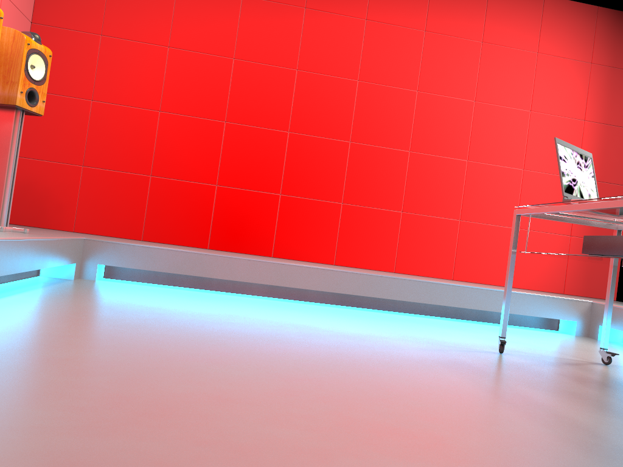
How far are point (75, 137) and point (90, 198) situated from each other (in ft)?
1.53

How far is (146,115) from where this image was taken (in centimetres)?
411

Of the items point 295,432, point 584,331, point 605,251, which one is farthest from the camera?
point 584,331

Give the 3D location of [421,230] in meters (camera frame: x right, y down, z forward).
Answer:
(0.90, -0.03, 4.41)

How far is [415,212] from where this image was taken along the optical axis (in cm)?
441

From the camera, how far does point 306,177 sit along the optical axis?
4.28 m

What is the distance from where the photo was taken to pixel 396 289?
356 centimetres

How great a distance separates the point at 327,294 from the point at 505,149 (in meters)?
2.06

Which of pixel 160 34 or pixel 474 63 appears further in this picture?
pixel 474 63

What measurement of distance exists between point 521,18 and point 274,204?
2.62 meters

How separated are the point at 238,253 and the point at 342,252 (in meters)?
0.83

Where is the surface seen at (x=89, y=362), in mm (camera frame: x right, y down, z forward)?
(-585, 341, 1422)

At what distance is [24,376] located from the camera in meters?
1.24

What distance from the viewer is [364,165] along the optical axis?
4347mm

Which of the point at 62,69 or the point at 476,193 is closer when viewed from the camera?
the point at 62,69

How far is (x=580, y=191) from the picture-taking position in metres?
2.35

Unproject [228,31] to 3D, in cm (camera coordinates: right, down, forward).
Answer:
(-65, -157, 420)

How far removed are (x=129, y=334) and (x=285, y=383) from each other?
2.21ft

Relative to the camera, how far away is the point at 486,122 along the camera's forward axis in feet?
14.8

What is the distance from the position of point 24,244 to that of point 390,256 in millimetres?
2778

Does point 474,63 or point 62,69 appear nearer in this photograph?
point 62,69

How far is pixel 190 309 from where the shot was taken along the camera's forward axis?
8.59 ft

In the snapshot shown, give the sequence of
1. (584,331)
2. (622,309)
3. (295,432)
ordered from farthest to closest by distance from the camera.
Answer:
(584,331)
(622,309)
(295,432)
